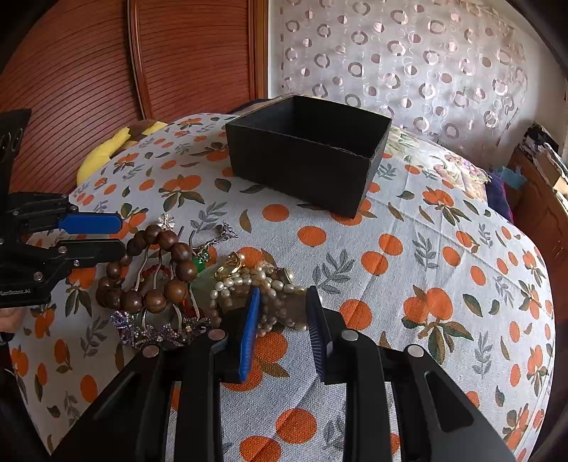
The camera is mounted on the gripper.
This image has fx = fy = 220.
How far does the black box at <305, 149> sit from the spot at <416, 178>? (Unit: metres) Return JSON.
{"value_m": 0.157}
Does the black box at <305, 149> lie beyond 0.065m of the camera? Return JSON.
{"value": true}
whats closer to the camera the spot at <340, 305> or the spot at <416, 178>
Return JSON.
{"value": "spot at <340, 305>"}
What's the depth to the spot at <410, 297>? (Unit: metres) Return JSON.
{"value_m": 0.128}
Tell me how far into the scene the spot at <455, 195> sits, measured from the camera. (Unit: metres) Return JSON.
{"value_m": 0.200}
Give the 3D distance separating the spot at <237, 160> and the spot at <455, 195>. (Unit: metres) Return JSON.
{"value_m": 0.252}
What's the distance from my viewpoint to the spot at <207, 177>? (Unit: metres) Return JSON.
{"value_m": 0.213}
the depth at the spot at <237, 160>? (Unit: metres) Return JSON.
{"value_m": 0.193}
